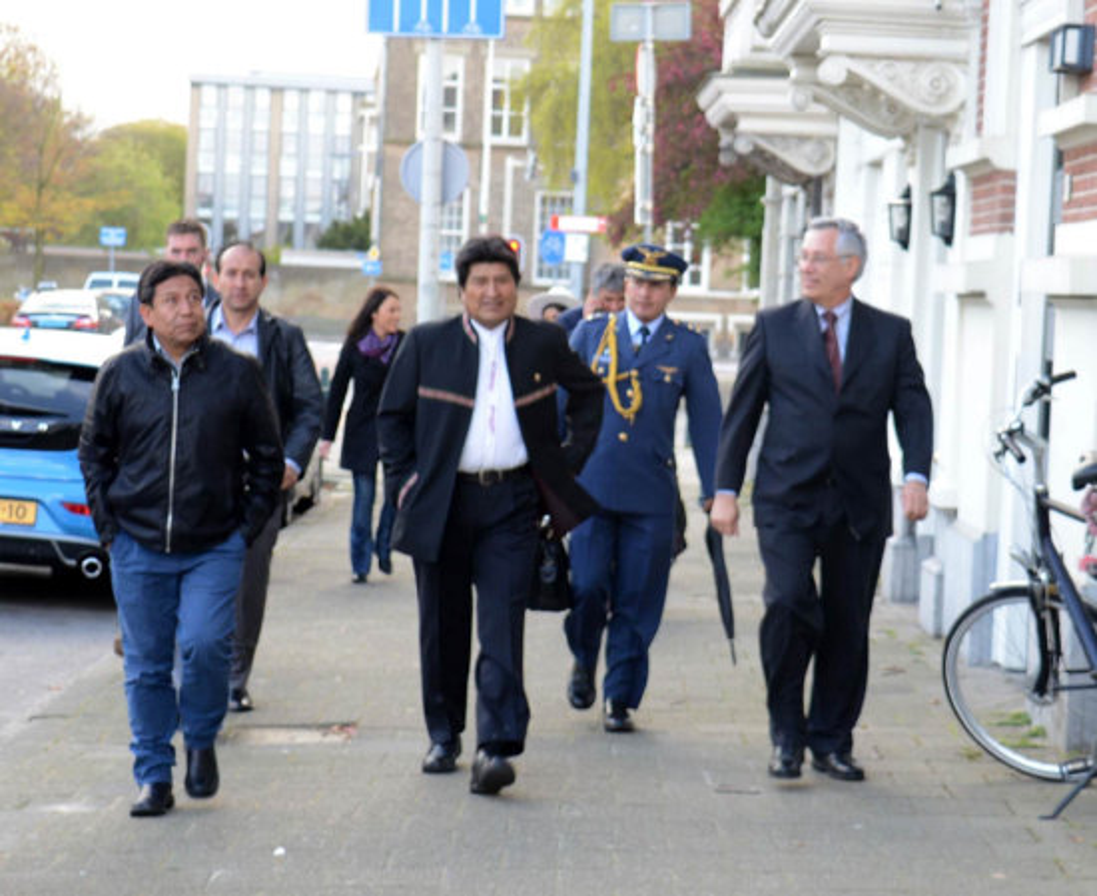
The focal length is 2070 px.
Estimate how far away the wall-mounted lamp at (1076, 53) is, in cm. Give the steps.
Edges: (1073, 23), (1073, 76)
Real span ≈ 20.9 cm
Apparent span = 76 - 23 = 53 px
Distance = focal length × real span / apparent span = 2070 × 20.9 / 53 = 816.3 cm
